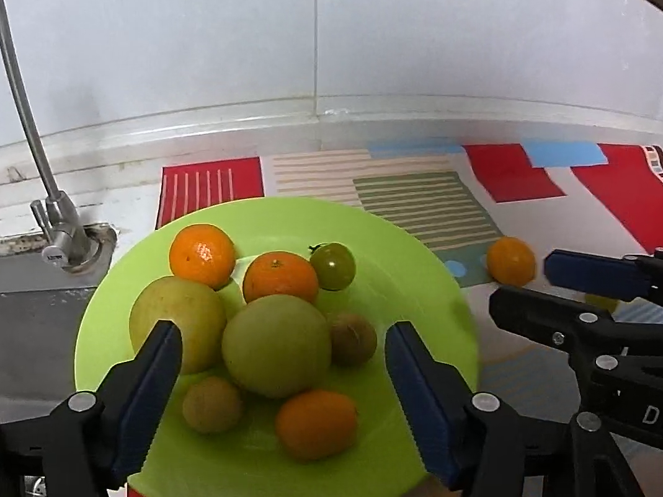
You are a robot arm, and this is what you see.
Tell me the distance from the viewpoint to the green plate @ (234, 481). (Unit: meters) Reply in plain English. The range from the camera to the green plate @ (234, 481) is 0.137 m.
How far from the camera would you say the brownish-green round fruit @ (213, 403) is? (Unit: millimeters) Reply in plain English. Seen from the camera, the brownish-green round fruit @ (213, 403) lies at a depth of 152 mm.
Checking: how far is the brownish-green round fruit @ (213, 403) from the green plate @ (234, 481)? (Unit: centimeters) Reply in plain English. The distance from the brownish-green round fruit @ (213, 403) to the green plate @ (234, 481) is 3.7 cm.
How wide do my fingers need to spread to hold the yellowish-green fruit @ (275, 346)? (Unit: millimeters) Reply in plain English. Width-wise, the yellowish-green fruit @ (275, 346) comes in at 48 mm.
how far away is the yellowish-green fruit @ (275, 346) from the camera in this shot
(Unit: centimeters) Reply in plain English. The range from the camera to the yellowish-green fruit @ (275, 346) is 15.3 cm.
